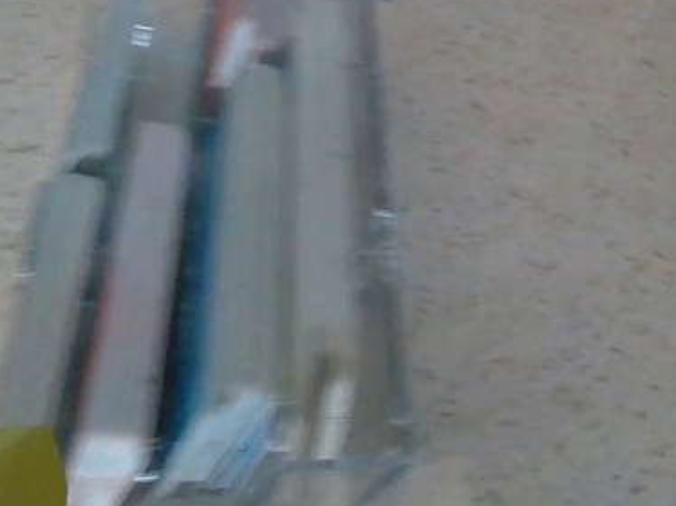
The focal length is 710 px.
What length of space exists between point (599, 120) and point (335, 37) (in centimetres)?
20.0

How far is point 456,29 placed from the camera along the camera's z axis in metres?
0.340

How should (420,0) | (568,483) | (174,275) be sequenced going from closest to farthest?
(174,275), (568,483), (420,0)

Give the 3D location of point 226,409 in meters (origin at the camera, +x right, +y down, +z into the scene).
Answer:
(-0.018, 0.026, 0.122)

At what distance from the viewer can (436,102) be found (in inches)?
12.22

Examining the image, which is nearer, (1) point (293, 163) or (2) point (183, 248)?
(1) point (293, 163)

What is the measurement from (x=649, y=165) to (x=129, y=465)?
25.2 cm

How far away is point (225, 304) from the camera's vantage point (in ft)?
0.432

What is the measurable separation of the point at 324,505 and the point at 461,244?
0.107 m

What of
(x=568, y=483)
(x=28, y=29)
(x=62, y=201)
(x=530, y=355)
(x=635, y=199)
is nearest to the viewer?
(x=62, y=201)

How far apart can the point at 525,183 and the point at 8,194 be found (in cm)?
19.7

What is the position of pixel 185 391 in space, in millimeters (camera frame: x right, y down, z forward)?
(-29, 26, 140)

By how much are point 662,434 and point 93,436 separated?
181mm

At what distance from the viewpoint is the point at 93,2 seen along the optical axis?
1.064ft

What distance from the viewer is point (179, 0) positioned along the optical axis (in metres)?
0.256

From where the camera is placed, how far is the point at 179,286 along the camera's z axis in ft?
0.535

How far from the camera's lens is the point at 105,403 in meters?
0.145

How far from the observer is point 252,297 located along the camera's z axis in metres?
0.134

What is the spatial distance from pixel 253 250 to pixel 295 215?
1.1cm

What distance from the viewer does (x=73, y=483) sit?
0.154 m

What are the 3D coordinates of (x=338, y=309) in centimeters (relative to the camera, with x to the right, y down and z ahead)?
(0.0, 1.0, 12.5)

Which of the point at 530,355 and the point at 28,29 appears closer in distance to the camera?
the point at 530,355
